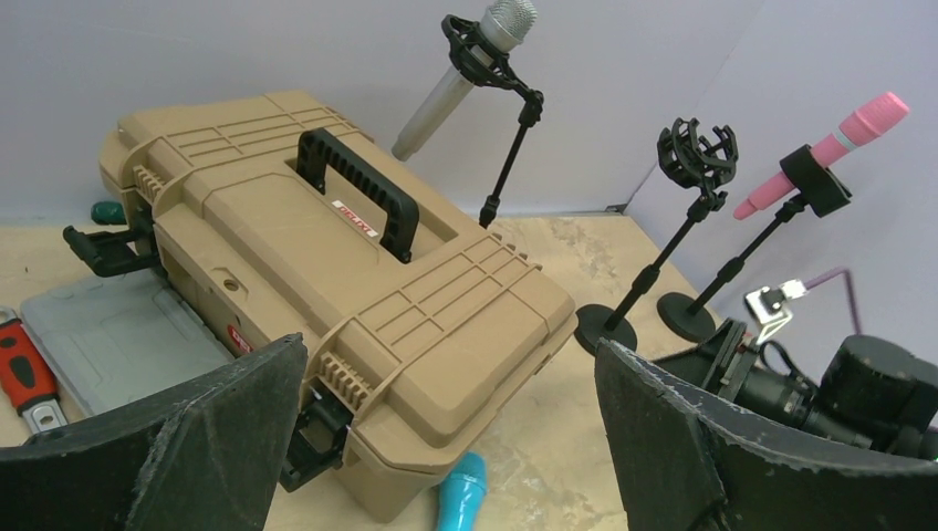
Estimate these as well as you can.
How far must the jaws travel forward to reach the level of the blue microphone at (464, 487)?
70 millimetres

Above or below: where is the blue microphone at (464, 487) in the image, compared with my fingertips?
below

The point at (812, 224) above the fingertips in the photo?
yes

